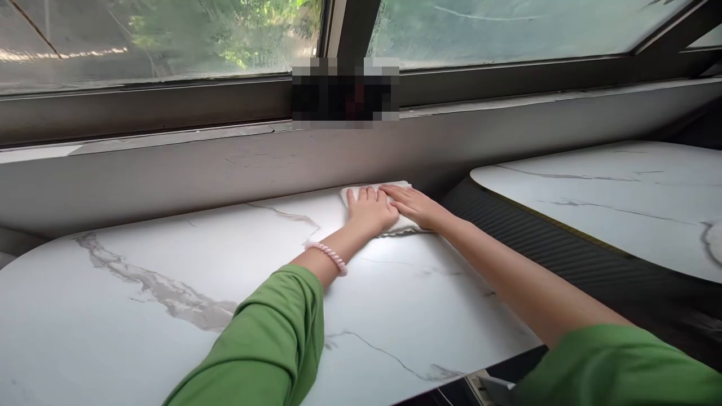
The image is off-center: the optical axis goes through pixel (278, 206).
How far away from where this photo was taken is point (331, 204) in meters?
0.406

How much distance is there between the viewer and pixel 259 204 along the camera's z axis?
422 mm

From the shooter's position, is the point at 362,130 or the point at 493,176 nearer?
the point at 362,130

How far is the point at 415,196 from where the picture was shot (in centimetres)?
36.4

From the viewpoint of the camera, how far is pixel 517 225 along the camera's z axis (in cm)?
41.7

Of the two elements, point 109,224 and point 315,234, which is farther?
point 109,224

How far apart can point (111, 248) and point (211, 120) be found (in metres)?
0.377

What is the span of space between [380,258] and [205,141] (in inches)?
14.78

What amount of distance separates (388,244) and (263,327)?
0.268 m

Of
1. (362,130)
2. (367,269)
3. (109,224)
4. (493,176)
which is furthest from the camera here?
(493,176)

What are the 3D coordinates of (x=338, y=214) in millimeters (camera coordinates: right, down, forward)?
(126, 21, 378)

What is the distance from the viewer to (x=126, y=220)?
0.377 meters

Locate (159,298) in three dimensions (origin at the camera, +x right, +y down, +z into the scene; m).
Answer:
(-0.173, 0.176, 0.263)

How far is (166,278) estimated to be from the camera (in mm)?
287

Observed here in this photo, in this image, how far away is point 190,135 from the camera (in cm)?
29.9

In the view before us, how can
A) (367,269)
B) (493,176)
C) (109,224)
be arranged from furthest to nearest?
(493,176) → (109,224) → (367,269)

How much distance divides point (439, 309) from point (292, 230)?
25.1cm

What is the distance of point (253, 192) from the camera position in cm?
41.1

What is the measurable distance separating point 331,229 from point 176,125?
405mm

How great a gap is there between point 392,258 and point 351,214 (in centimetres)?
11.3

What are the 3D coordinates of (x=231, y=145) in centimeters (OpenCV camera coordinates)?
(-7.7, -13.5, 29.8)

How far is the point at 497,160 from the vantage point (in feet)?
1.550
